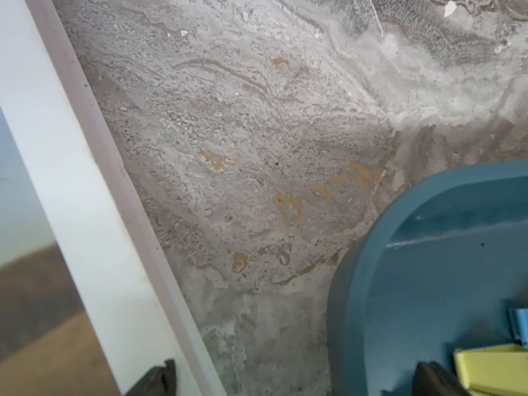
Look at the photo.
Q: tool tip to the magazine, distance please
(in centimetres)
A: 8.3 cm
